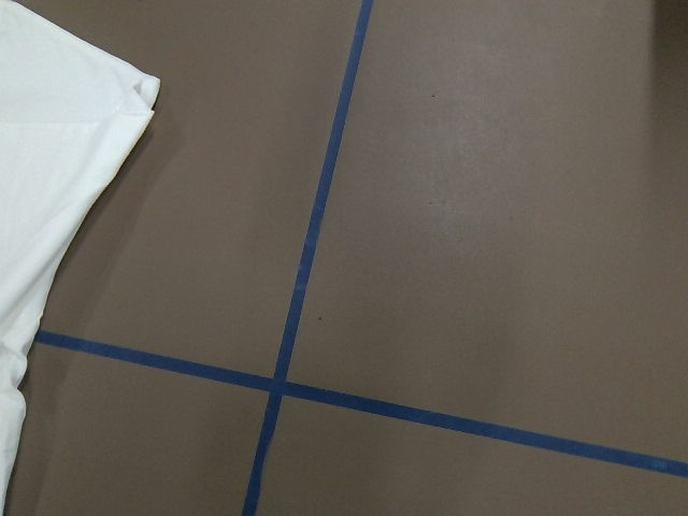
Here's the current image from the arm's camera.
Q: Camera-to-pixel (254, 260) range? Use cm. Leave out the unit.
A: 40.3
Q: Would you say pixel (458, 469) sits under 20 centimeters away from the camera? Yes or no?
A: No.
Q: Guess how far pixel (622, 370) is from the lens. Use cm. Leave out the unit.
A: 36.7
